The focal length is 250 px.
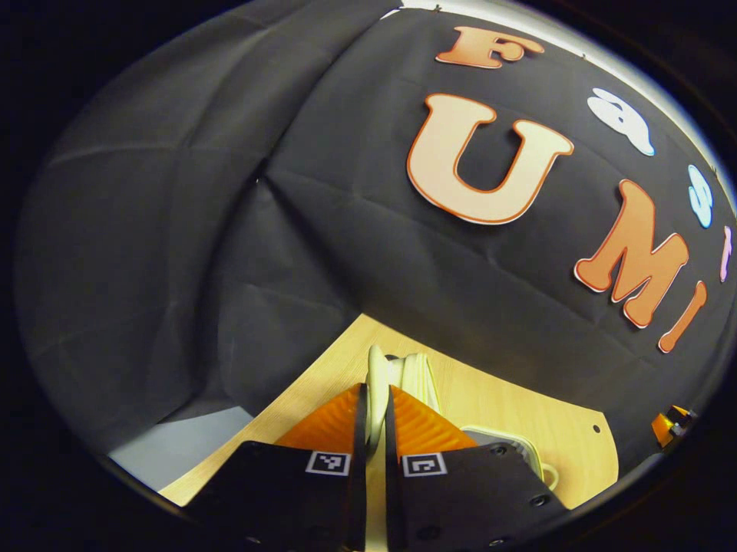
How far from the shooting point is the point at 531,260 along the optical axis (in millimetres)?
485

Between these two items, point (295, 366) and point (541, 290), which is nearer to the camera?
point (541, 290)

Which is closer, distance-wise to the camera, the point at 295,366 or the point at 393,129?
the point at 393,129

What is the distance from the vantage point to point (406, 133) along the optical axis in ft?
1.565

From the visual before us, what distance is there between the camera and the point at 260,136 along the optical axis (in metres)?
0.490

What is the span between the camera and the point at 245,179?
0.555 m

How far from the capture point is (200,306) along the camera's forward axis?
2.089 ft

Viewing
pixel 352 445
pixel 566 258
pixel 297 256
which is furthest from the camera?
pixel 297 256

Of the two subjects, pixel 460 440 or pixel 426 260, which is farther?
pixel 426 260

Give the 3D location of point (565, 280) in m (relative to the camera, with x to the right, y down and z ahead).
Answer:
(0.485, 0.011, 0.464)

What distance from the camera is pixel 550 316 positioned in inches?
20.25

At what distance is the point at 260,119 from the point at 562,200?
2.470ft

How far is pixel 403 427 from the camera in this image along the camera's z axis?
0.289 ft

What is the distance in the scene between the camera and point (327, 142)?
538 mm

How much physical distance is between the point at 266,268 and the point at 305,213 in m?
0.227

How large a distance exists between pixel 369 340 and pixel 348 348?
0.265ft

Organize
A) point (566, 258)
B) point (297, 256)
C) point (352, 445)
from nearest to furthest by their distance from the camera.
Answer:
point (352, 445) < point (566, 258) < point (297, 256)

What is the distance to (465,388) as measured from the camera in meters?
0.565

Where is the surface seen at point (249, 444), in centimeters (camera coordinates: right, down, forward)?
(-4.4, 6.8, 6.0)

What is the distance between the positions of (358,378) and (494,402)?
406mm

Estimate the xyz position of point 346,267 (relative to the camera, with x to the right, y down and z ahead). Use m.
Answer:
(-0.060, -0.025, 0.666)

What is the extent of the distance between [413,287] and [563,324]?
45.1 centimetres

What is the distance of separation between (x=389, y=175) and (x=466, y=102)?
289 mm
